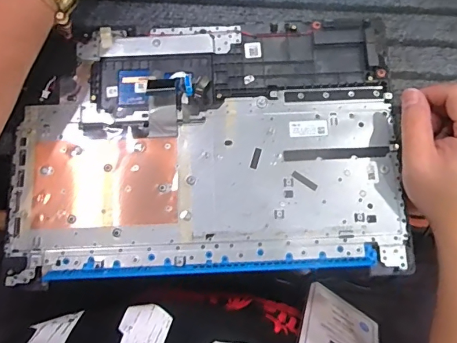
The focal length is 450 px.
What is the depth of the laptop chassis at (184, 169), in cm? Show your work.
Endpoints: (11, 162), (398, 152)
Actual span: about 35.8 cm
Span in pixels = sqrt((398 - 11)^2 + (162 - 152)^2) = 387 px
Distance = focal length * actual span / span in pixels = 450 * 35.8 / 387 = 41.6 cm
